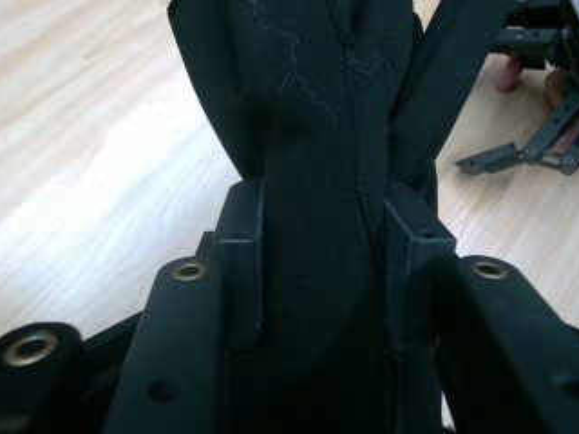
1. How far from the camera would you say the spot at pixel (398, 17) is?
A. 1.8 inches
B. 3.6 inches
B. 3.6 inches
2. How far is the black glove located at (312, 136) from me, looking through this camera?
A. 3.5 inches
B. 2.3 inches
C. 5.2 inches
A. 3.5 inches
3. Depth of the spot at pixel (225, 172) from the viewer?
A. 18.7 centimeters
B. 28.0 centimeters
B. 28.0 centimeters
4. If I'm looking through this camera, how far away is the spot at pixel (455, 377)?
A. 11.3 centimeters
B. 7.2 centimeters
B. 7.2 centimeters
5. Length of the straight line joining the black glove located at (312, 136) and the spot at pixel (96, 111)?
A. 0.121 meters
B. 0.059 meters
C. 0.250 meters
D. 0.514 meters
C. 0.250 meters
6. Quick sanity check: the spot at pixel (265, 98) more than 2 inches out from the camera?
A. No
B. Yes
B. Yes
